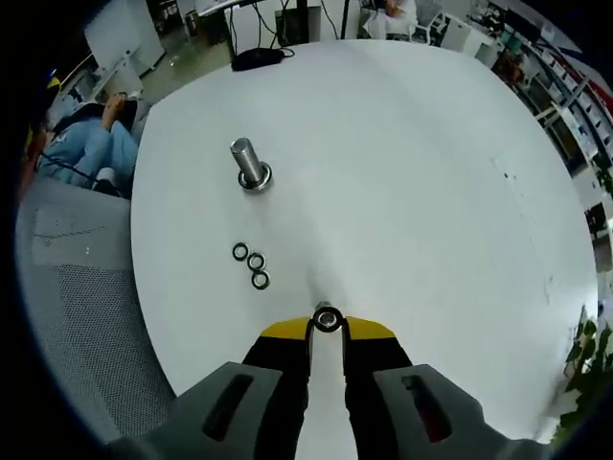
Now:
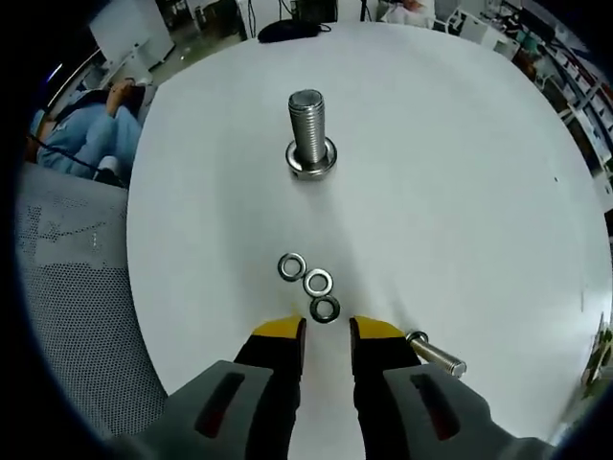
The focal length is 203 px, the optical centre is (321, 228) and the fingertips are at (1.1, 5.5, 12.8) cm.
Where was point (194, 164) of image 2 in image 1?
[182, 182]
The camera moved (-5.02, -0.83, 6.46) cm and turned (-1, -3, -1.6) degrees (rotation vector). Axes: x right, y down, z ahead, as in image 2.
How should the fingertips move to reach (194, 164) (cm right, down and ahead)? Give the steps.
Same point in image 1: (182, 182)
Lens distortion: too large to triangulate
Depth by eye ~ 16.0 cm
Right of the camera ~ -12.3 cm
Down from the camera ~ -6.2 cm
From the fingertips = (right, down, depth) - fingertips = (-12.3, -6.2, 16.0) - (1.1, 5.5, 12.8) = (-13.4, -11.7, 3.2) cm
Between the fingers? no
